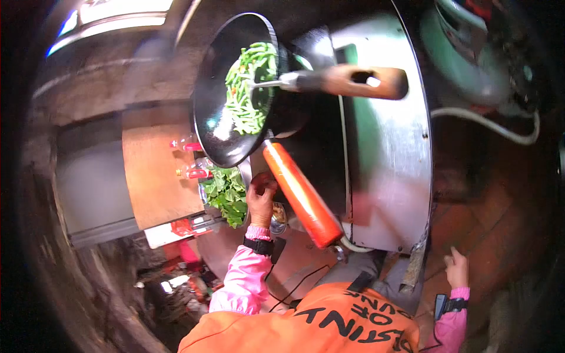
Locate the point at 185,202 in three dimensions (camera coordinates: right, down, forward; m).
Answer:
(-0.621, 0.134, 0.878)

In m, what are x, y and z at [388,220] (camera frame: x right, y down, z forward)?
(0.231, 0.106, 0.399)

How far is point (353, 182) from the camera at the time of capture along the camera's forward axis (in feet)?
1.49

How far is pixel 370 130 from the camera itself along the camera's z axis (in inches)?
15.51

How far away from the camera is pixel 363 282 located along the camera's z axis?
1.500 feet

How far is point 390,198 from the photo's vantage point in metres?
0.39

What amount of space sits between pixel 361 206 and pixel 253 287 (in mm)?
333

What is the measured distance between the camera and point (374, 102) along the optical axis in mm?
372

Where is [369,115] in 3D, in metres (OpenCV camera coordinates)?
(0.174, -0.149, 0.388)

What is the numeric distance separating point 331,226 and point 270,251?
28.8cm

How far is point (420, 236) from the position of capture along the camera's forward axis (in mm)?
348

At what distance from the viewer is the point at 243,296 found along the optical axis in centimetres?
28.3

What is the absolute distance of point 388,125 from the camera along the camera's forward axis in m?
0.36

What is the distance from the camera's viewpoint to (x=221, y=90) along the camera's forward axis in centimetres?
44.1
